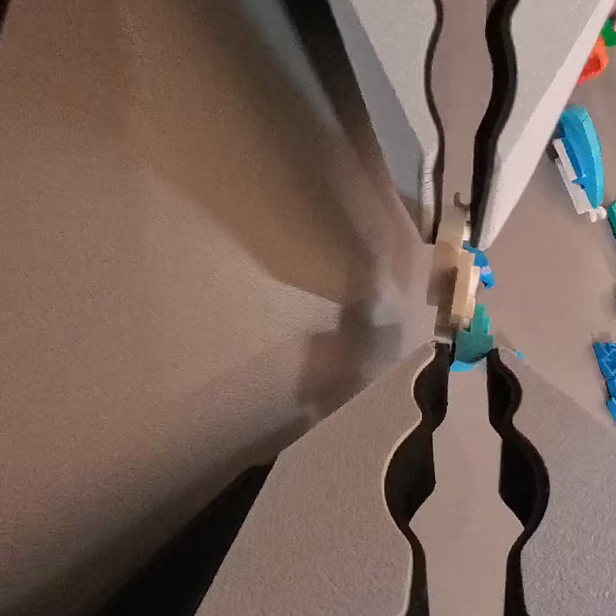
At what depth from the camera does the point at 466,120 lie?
0.665 ft

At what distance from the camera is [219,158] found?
145mm

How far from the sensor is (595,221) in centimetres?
23.8

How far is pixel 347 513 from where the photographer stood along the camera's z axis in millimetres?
85

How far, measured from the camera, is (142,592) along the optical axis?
0.261 feet

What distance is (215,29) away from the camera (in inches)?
5.99
